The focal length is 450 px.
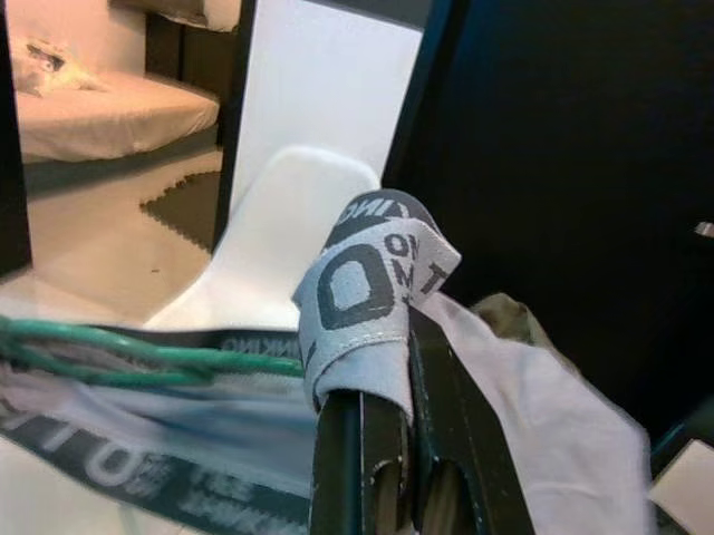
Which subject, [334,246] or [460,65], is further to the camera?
[460,65]

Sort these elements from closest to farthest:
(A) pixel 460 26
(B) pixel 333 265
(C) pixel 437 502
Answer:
(C) pixel 437 502, (B) pixel 333 265, (A) pixel 460 26

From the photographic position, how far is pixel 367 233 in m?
0.101

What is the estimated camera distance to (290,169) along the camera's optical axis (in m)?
0.943

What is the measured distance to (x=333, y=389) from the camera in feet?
0.237

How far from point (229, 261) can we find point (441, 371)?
955 millimetres

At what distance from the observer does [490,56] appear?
868 millimetres

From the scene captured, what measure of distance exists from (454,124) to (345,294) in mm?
902

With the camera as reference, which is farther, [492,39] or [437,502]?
[492,39]

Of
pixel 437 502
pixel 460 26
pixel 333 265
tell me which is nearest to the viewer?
pixel 437 502

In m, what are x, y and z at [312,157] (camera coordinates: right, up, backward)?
(-0.090, 0.213, -0.939)

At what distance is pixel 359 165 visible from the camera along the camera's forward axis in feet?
3.060

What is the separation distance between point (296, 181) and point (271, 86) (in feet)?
0.666

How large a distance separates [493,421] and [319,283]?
0.041 meters

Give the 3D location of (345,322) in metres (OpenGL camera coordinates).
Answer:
(-0.002, -0.011, -0.079)

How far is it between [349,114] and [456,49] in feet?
0.795

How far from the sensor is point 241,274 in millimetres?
990

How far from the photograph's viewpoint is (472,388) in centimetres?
7.6

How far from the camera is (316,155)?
0.940m

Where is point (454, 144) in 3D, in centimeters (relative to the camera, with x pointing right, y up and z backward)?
(20.3, 24.0, -93.2)

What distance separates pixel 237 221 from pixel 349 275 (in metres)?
0.922

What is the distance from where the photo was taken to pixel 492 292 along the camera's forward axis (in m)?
1.051

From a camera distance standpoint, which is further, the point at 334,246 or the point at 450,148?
the point at 450,148
